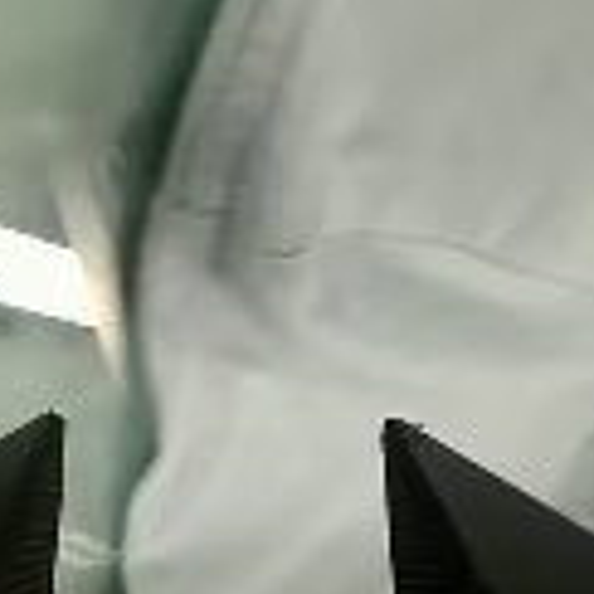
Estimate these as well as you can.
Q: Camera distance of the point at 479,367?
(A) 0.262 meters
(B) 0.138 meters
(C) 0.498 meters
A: A
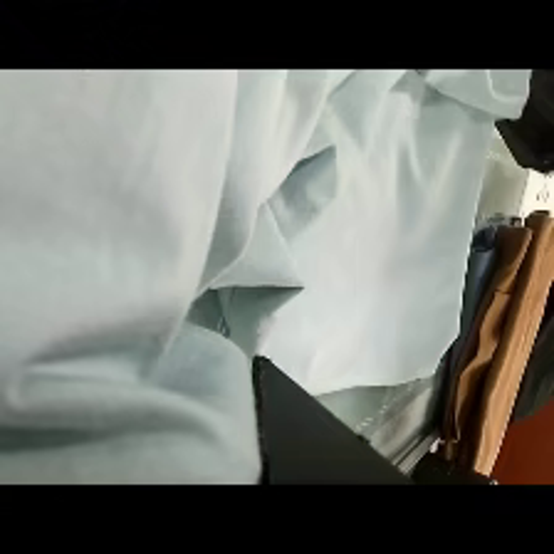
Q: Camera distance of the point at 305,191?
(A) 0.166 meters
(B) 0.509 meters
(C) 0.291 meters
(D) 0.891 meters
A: C
